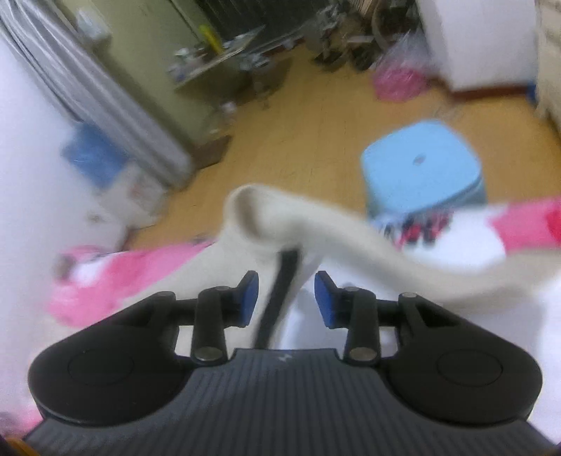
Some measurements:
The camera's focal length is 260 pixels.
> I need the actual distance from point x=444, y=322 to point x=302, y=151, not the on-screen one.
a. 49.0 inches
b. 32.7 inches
a. 49.0 inches
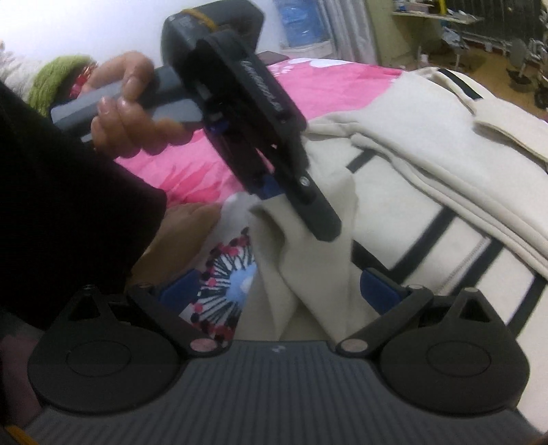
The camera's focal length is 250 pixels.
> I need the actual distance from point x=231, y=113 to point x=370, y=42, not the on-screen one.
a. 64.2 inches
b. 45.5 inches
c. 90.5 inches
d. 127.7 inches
a. 64.2 inches
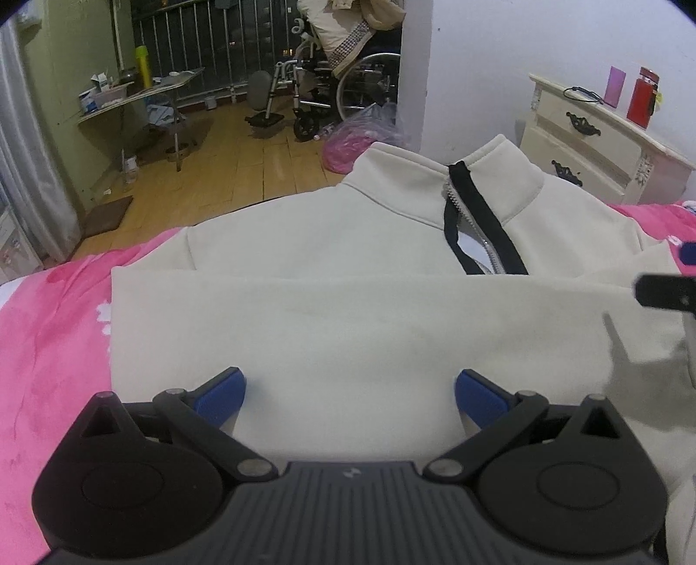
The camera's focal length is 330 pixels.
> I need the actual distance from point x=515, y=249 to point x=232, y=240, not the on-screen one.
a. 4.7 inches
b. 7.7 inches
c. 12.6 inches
b. 7.7 inches
